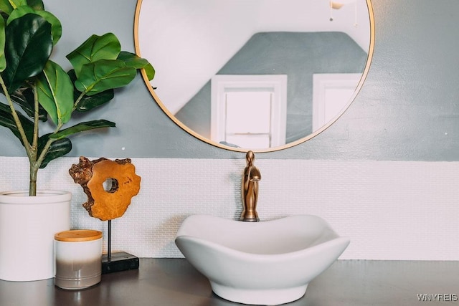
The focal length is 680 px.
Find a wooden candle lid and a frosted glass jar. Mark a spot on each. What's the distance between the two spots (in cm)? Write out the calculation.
Wooden candle lid: pixel (78, 235), depth ≈ 151.0 cm
Frosted glass jar: pixel (77, 259), depth ≈ 146.7 cm
Difference in the image plane ≈ 4.7 cm
Depth difference = 151.0 - 146.7 = 4.3 cm
Straight-line distance = √(difference in the image plane² + depth difference²) = √(4.7² + 4.3²) = 6.4 cm
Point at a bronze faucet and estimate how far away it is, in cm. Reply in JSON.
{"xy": [250, 189], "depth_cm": 164.4}
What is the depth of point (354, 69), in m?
1.720
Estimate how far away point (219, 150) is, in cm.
173.0
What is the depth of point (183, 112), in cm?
172.0
